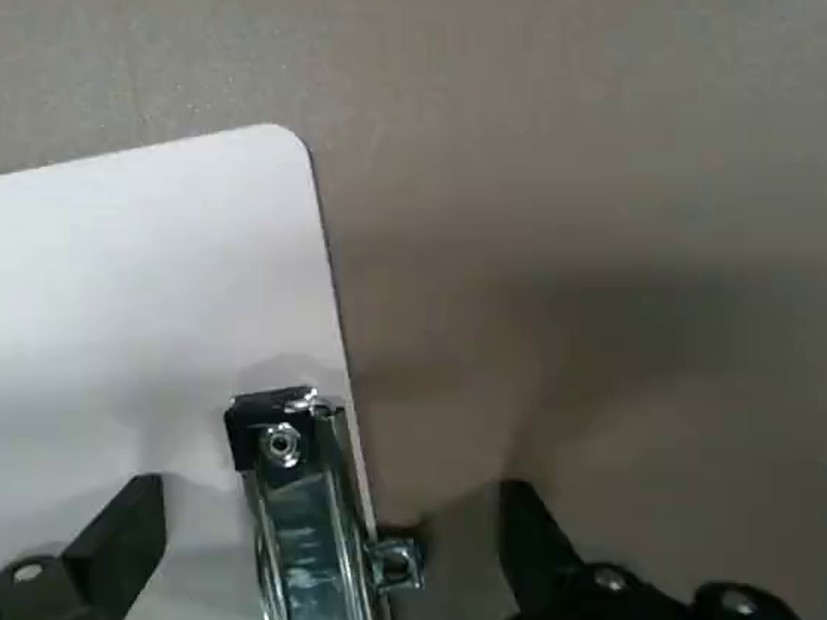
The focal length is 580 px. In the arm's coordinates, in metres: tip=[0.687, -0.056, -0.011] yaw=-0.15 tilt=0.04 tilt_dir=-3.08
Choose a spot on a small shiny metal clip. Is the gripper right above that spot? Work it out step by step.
Small shiny metal clip: pixel (327, 577)
Where the gripper would land: (337, 486)
Gap right in the image ~ 0.001 m
Gap up in the image ~ -0.010 m
Image right, in the arm's axes = (cos(yaw), sin(yaw)) = (cos(-0.15), sin(-0.15)) = (0.989, -0.149)
Image up, in the arm's axes = (-sin(yaw), cos(yaw)) = (0.149, 0.989)
Move = gap right * image right + gap up * image up = 0.001 * (0.989, -0.149) + (-0.010) * (0.149, 0.989) = (-0.001, -0.010) m
Goal = tip + move = (0.687, -0.056) + (-0.001, -0.010) = (0.686, -0.066) m
Length of the move = sqrt((-0.001)**2 + (-0.010)**2) = 0.010 m
Lined up (within 0.02 m)? 0.010 < 0.02, so yes
